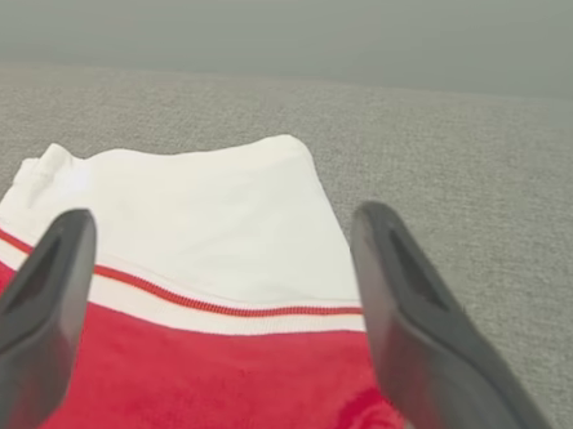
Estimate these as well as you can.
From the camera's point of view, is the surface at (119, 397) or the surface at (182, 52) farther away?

surface at (182, 52)

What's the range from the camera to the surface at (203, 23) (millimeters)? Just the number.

640

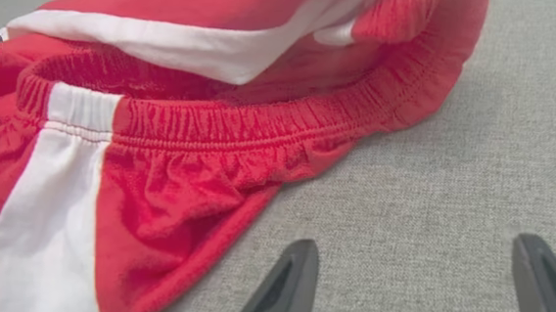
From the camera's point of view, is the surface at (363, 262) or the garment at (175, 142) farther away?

garment at (175, 142)

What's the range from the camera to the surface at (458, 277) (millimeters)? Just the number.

139

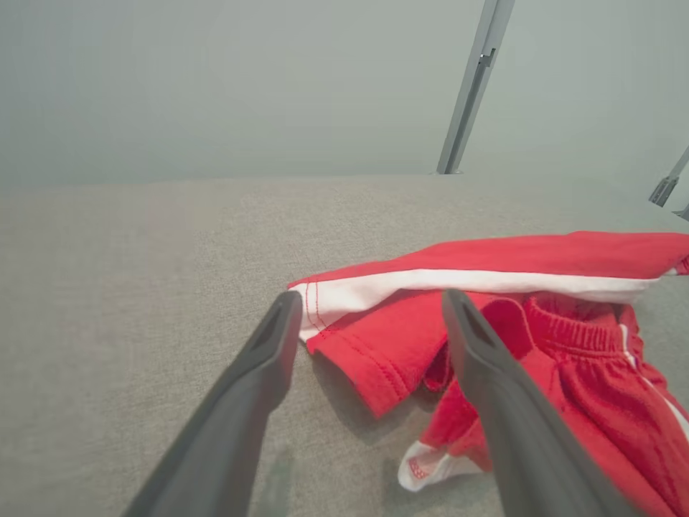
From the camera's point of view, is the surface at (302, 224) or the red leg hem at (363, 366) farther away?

surface at (302, 224)

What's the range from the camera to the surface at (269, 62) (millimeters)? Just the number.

550

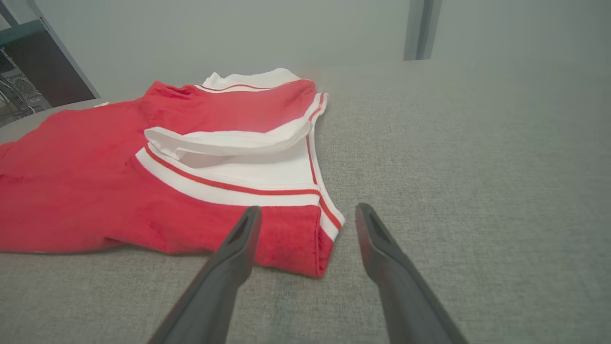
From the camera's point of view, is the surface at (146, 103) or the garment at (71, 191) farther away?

surface at (146, 103)

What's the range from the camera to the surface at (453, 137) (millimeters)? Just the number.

190

